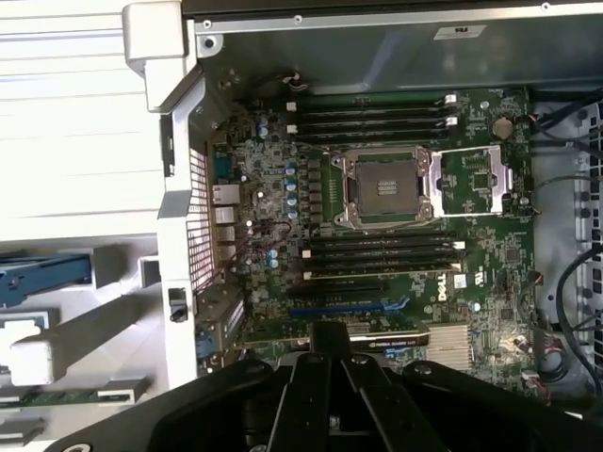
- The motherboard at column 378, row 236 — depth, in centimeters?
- Roughly 35.6 cm.
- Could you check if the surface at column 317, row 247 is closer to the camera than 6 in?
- No.
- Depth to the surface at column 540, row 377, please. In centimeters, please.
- Roughly 37.0 cm.
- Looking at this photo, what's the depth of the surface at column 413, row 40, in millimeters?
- Roughly 247 mm.
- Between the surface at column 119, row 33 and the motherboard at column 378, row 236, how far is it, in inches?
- Roughly 12.8 in.
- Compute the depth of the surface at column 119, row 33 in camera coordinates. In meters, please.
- Roughly 0.366 m.
